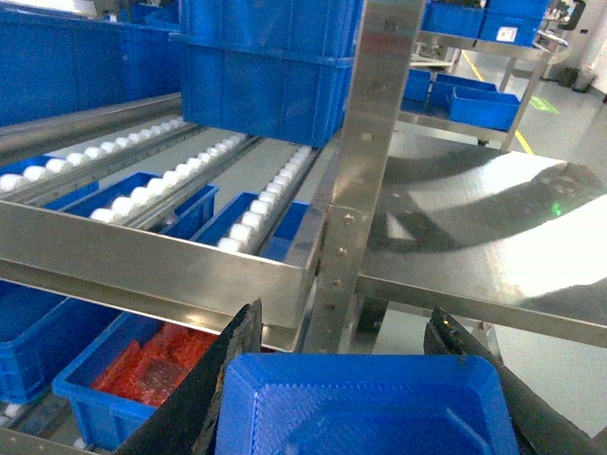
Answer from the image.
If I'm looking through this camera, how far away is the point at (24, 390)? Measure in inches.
28.8 in

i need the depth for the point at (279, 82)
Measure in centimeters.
71.6 cm

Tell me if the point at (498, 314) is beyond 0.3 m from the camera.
yes

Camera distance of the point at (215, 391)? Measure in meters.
0.069 m

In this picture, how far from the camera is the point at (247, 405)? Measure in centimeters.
5.9 cm

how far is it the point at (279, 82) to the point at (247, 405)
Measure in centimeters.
73.1 cm

